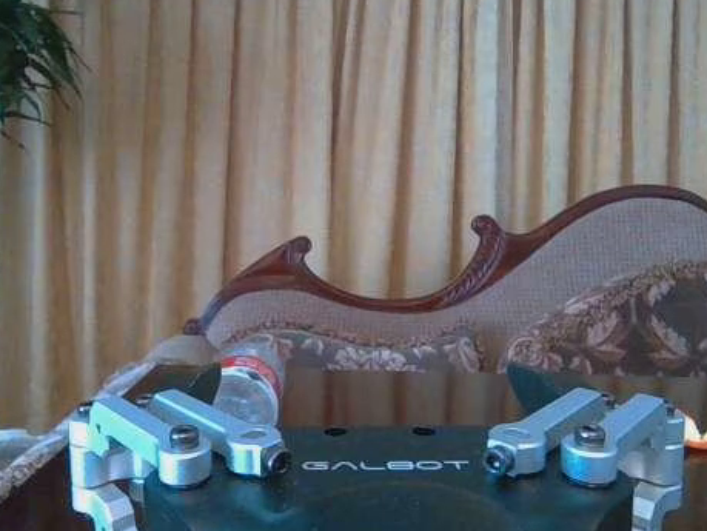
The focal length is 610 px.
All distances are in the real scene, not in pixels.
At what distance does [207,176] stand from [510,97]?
1216 mm

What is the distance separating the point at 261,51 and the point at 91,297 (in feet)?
3.742

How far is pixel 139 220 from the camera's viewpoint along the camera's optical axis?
2.325 meters

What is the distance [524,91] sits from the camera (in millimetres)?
2369

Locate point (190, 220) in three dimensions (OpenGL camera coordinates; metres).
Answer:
(-0.637, 0.175, -2.344)

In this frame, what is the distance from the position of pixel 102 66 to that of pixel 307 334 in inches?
55.62

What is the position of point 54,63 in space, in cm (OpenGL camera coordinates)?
(-97.6, 65.9, -191.2)

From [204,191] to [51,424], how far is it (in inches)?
40.86

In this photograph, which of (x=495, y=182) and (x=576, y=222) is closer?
(x=576, y=222)

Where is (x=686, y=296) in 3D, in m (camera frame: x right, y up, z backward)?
(0.866, -0.079, -1.606)

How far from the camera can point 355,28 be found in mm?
2302

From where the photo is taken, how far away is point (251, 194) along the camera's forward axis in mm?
2345

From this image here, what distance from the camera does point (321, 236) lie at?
90.80 inches

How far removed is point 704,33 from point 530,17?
69.3cm

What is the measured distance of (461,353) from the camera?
1653 millimetres

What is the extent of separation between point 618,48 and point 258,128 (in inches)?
57.22

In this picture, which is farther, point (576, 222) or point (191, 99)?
point (191, 99)

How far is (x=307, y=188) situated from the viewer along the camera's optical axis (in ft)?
7.644

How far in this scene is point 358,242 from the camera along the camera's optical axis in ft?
7.825

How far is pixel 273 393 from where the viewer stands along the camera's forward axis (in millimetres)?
431
